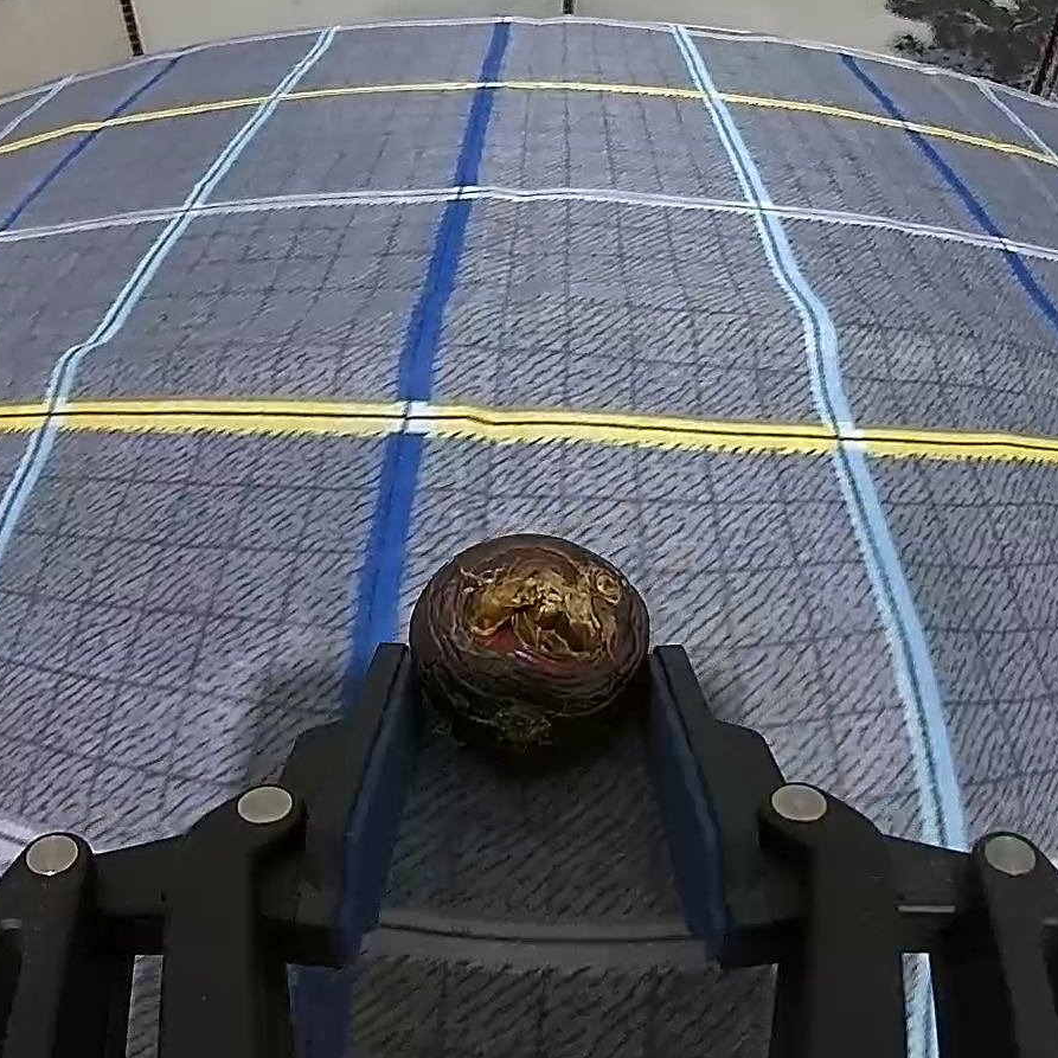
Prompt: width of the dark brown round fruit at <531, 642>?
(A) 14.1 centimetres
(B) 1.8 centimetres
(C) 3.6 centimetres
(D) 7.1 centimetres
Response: (C)

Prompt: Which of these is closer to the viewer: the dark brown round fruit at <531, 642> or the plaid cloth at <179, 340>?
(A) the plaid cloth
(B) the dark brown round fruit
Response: (B)

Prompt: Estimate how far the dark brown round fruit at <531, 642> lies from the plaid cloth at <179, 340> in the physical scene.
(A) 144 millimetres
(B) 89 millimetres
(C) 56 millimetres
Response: (A)

